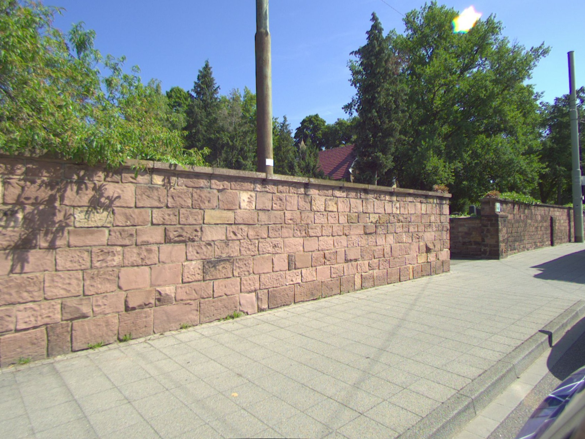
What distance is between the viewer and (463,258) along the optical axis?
523 inches

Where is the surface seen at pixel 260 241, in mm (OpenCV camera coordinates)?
(-464, 310, 5243)

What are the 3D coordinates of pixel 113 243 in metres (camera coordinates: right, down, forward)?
(-1.93, 0.24, 3.79)

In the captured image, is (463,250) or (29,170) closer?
(29,170)

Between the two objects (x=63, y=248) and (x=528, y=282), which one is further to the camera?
(x=528, y=282)

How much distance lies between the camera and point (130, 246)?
3910 mm

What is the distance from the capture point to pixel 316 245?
608 centimetres

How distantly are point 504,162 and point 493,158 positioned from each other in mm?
749

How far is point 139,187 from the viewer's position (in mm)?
4020

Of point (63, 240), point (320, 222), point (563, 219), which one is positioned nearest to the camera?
point (63, 240)

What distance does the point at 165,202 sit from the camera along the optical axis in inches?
166

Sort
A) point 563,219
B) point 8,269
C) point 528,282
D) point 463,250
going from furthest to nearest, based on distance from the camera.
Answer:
point 563,219 → point 463,250 → point 528,282 → point 8,269

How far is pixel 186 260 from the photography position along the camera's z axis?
4393 millimetres

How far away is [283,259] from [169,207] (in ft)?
6.48

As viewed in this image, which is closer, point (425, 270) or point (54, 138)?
point (54, 138)

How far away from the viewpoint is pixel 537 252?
562 inches

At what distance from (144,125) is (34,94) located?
2327 millimetres

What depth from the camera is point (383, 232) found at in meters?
7.50

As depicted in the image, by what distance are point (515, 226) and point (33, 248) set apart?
616 inches

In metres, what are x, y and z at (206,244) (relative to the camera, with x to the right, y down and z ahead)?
(-1.11, 0.31, 4.63)

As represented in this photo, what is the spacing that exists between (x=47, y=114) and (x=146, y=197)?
4.08 ft

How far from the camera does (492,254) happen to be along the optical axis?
13.2m

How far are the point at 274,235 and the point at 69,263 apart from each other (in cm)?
274
